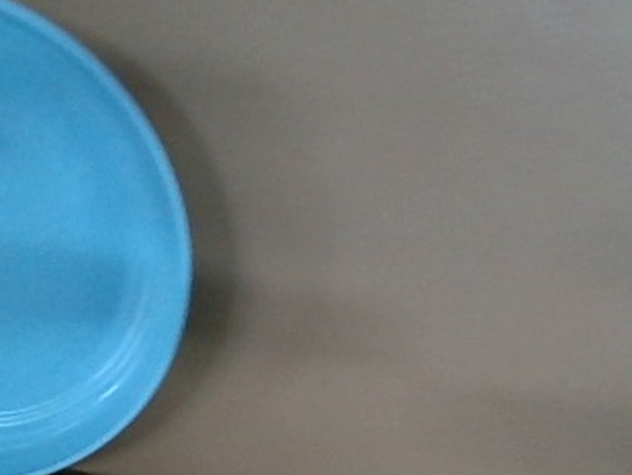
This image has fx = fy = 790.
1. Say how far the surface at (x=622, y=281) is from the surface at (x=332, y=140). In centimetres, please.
about 13.0 cm
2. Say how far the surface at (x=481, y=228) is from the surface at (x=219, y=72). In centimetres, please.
about 11.8 cm
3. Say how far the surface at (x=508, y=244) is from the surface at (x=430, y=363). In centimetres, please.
about 6.0 cm
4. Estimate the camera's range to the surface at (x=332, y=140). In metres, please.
about 0.308 m
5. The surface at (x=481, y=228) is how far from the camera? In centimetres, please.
about 31.1 cm
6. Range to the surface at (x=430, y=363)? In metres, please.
about 0.328 m
